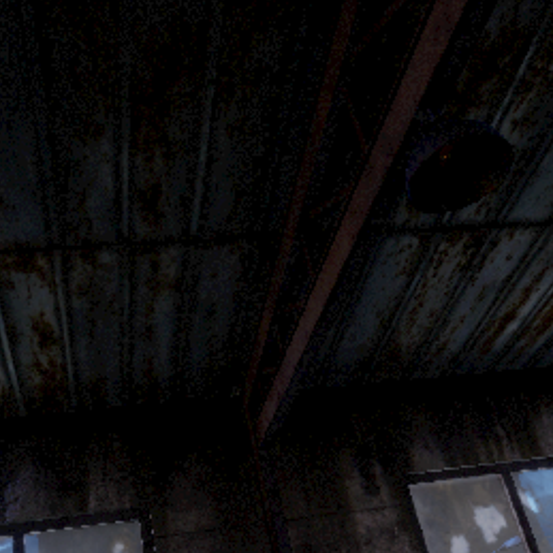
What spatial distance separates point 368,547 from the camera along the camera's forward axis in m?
5.95

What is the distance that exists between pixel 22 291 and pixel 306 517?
3181mm

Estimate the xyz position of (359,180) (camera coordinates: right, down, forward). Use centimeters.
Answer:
(42, -47, 380)

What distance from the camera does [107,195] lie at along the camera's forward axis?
4473mm

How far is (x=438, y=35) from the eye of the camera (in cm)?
303

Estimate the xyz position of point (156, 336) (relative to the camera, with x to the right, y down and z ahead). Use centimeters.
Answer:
(-101, 51, 564)

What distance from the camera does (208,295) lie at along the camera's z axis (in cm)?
542

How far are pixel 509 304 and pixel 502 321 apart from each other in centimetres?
26

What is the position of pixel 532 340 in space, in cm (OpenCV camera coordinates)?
(255, 69, 712)

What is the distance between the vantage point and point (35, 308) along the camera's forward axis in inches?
199

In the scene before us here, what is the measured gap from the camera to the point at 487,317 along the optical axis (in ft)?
21.7

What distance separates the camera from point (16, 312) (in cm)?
503

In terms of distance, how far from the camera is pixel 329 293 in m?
4.18

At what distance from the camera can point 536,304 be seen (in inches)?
261

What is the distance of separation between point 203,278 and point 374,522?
9.21ft

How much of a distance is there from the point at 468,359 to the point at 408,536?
197 cm
